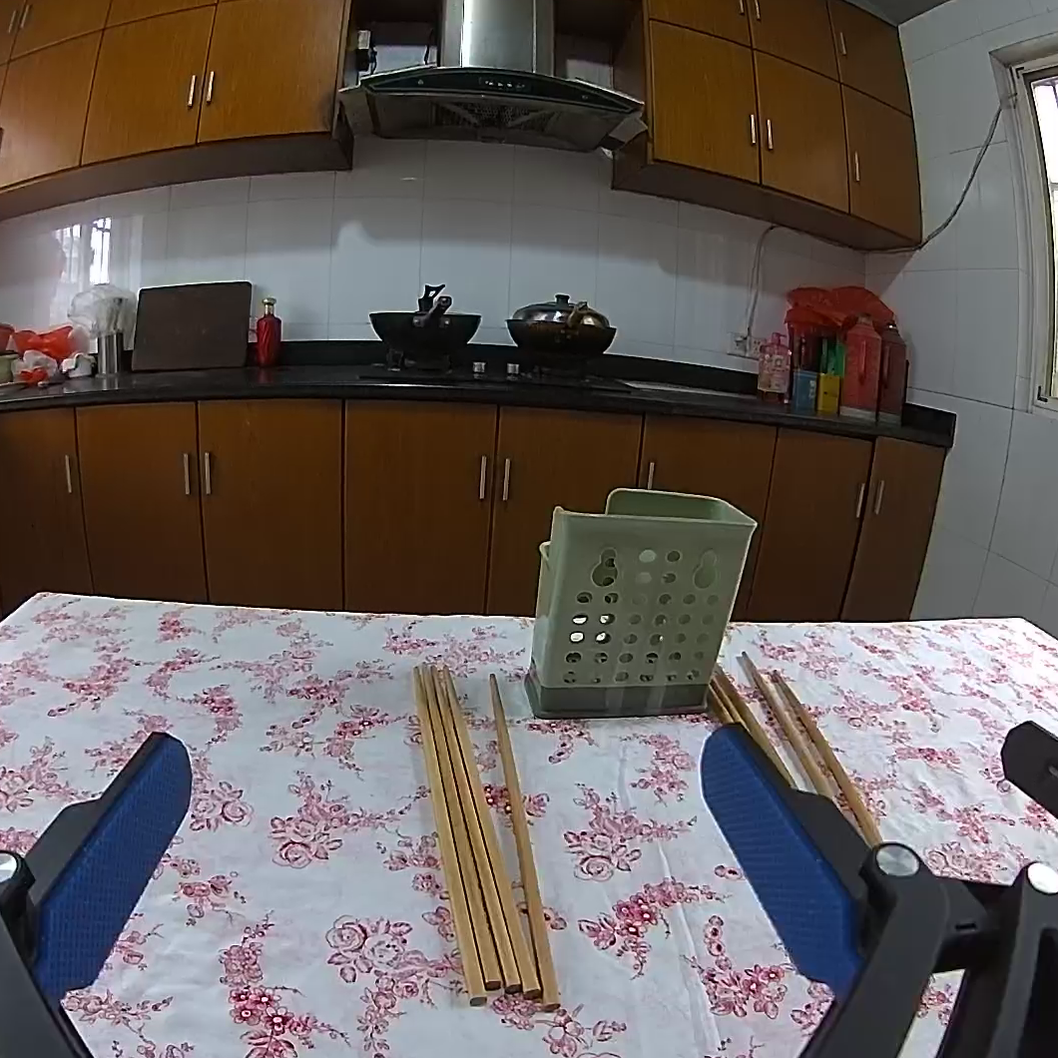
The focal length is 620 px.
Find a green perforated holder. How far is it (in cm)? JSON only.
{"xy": [640, 578], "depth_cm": 36.8}
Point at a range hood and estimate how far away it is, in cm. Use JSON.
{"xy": [496, 87], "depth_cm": 131.2}
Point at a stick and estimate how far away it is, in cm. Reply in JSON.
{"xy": [546, 992], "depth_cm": 19.8}
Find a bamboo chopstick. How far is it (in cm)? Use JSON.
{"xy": [424, 718], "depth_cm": 39.1}
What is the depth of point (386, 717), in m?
0.392
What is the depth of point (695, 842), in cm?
28.4
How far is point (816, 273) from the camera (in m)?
1.895
